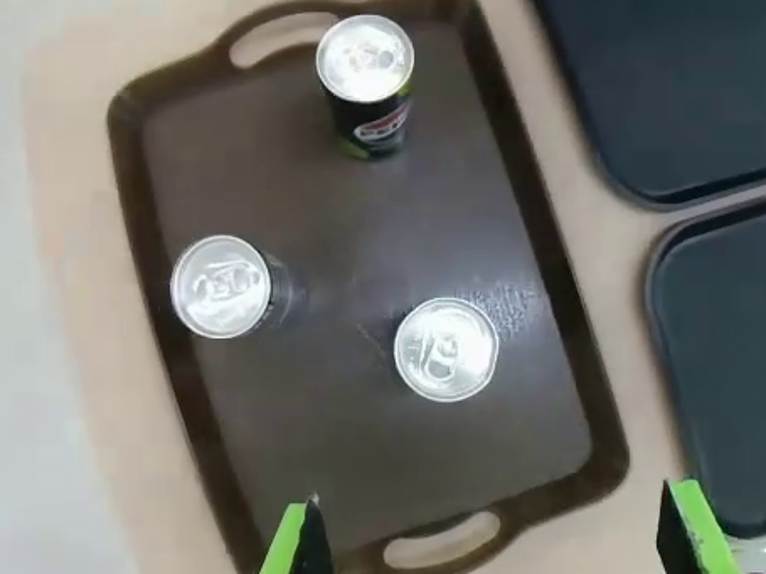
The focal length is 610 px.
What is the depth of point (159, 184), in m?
0.40
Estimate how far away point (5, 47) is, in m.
0.39
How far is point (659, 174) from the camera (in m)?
0.44
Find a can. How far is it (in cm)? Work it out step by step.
Pixel: (443, 349)
Edge pixels: (394, 350), (499, 350)
Apparent size = 499 - 394 = 105 px
Real size ≈ 5.2 cm
Depth = focal length × real size / apparent size = 610 × 5.2 / 105 = 30.2 cm
